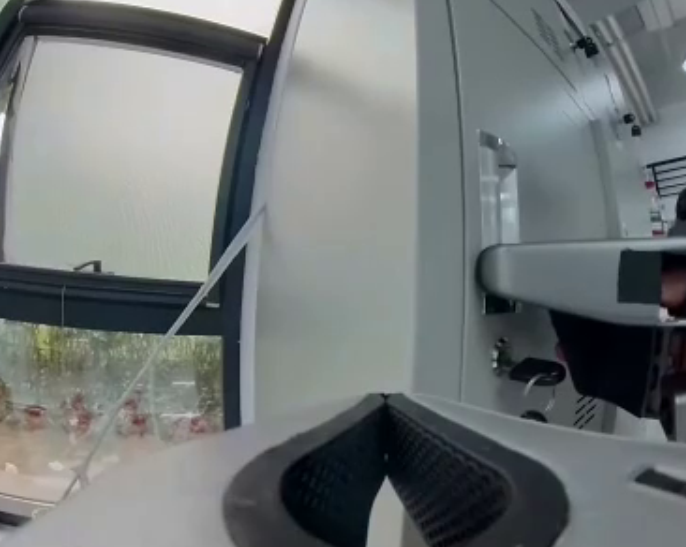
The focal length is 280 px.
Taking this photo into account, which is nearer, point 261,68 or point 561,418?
point 561,418

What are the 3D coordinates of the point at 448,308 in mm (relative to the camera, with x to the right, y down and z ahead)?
(48, 16, 122)

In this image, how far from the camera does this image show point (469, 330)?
0.128 meters

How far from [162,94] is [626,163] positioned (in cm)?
125.6

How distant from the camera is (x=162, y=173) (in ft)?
2.463

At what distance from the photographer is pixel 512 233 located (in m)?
0.148

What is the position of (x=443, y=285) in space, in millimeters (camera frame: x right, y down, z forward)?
(45, 6, 122)

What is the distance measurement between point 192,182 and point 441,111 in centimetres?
84.3

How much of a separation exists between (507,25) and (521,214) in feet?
0.656

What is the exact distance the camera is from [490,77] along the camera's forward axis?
154mm

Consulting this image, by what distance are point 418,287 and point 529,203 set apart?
0.381 feet

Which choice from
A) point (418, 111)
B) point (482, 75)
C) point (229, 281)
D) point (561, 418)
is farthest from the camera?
point (229, 281)

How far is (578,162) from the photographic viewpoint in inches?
8.64

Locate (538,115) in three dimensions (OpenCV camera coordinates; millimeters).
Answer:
(163, -135, 184)

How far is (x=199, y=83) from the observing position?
77.6 centimetres

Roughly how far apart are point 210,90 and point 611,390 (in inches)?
43.86

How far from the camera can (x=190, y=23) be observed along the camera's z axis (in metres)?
0.673

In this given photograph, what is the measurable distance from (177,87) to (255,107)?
0.940ft

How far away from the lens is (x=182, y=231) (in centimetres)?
77.2

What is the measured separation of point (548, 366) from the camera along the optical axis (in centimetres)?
12.6

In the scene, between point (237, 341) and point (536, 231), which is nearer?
point (536, 231)

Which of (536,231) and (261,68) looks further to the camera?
(261,68)

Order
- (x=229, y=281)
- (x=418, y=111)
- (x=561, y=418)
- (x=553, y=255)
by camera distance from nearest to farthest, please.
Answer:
(x=553, y=255)
(x=418, y=111)
(x=561, y=418)
(x=229, y=281)
